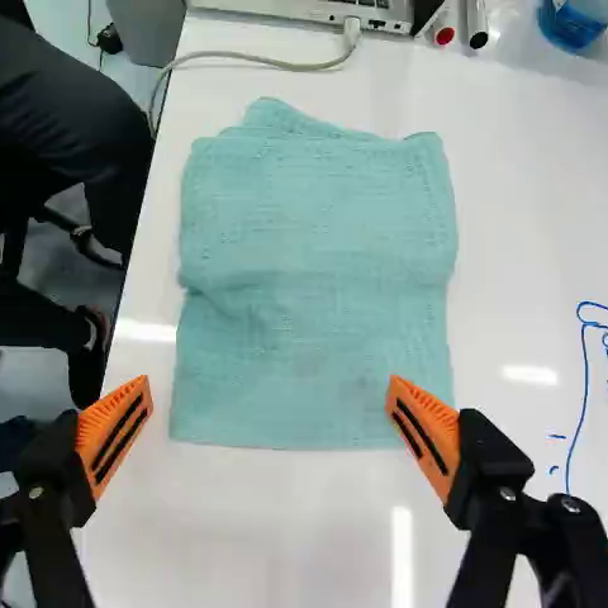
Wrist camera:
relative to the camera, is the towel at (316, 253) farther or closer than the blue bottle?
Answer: closer
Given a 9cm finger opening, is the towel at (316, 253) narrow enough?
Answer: no
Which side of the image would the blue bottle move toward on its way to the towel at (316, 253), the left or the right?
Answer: left
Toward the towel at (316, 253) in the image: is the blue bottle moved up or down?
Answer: down
